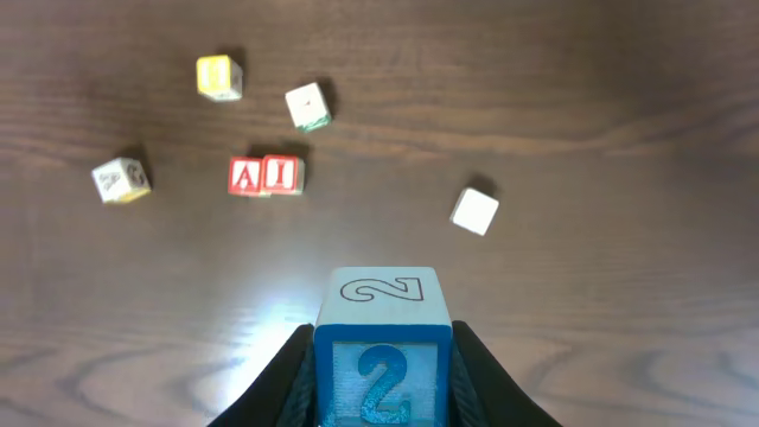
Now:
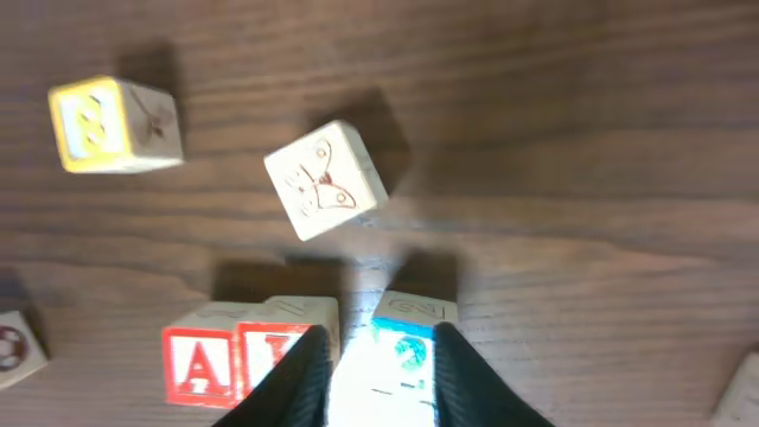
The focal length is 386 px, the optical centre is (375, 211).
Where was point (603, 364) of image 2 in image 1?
[411, 195]
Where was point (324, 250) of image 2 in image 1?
[301, 142]
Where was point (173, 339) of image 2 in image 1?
[235, 162]
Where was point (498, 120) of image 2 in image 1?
[377, 95]
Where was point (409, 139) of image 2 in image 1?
[342, 99]
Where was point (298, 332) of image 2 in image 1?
[290, 161]
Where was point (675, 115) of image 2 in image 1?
[440, 100]
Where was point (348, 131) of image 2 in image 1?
[318, 88]
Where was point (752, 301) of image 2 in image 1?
[464, 171]
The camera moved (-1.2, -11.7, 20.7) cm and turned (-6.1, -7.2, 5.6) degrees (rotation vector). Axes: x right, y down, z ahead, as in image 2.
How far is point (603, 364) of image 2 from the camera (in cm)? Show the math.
Same point in image 1: (411, 195)
Lens distortion: small
Corrected for the turn = (411, 195) rotated by (6.1, 7.2, -5.6) degrees = (458, 147)
Disparity in y = 147 - 364 = -217 px
Pixels from centre = 147 - 211 = -64 px
Depth = (focal length * move down - pixels from centre * move ahead) / disparity = (386 * (-11.7) - (-64) * 20.7) / (-217) = (-4516.2 - (-1324.8)) / (-217) = -3191.4 / (-217) = 14.7 cm
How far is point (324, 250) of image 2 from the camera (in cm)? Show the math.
Same point in image 1: (301, 142)
Lens distortion: small
Corrected for the turn = (301, 142) rotated by (6.1, 7.2, -5.6) degrees = (341, 106)
Disparity in y = 106 - 250 = -144 px
Pixels from centre = 106 - 211 = -105 px
Depth = (focal length * move down - pixels from centre * move ahead) / disparity = (386 * (-11.7) - (-105) * 20.7) / (-144) = (-4516.2 - (-2173.5)) / (-144) = -2342.7 / (-144) = 16.3 cm
